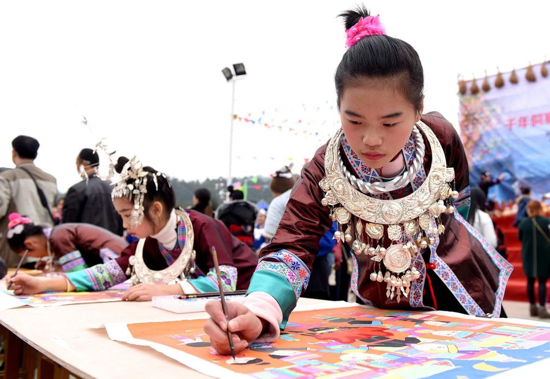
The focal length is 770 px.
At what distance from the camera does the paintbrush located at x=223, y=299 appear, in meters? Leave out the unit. 1.393
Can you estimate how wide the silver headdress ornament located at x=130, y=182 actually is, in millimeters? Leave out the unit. 175
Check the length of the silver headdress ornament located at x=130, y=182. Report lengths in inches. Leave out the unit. 11.6
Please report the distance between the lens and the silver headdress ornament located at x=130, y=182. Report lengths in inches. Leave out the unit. 100.4
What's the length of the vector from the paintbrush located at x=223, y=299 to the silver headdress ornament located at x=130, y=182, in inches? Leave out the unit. 48.8
